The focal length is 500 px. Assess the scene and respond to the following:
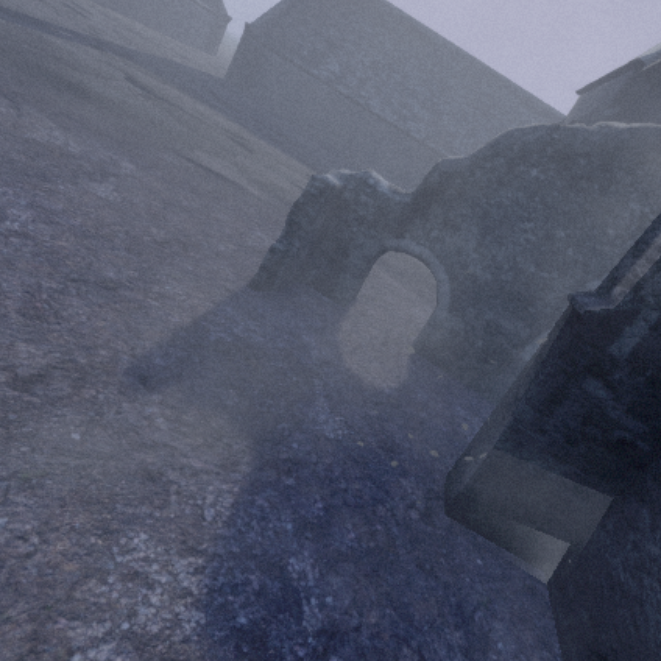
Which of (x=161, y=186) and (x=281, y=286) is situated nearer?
(x=281, y=286)

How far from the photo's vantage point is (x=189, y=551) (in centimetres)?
316

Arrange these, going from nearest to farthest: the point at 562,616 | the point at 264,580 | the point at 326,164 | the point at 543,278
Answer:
the point at 264,580, the point at 562,616, the point at 543,278, the point at 326,164

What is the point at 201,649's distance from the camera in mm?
2700

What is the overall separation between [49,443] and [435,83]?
3271cm

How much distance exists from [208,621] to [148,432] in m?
1.46

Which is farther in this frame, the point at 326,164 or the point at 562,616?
the point at 326,164

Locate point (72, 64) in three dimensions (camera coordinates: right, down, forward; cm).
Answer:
(-619, -649, 1309)

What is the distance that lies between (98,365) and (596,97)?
18.1 metres

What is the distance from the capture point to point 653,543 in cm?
343

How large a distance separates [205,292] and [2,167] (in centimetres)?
279

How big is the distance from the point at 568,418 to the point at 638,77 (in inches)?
548

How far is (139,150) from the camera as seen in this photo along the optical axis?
32.0 ft

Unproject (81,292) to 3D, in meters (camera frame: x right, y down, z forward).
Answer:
(-2.27, -0.36, 4.98)

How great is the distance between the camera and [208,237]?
25.2 feet

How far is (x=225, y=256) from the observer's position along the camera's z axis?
7394 millimetres

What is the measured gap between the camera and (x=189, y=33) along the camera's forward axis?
38.7 meters

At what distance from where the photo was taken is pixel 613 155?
6222 mm

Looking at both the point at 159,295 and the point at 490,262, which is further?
the point at 490,262

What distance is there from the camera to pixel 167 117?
1341 cm

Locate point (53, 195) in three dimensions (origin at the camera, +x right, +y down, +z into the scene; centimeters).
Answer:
(-325, -161, 643)

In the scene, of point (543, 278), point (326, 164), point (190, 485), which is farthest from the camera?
point (326, 164)

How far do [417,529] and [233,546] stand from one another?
5.54 feet
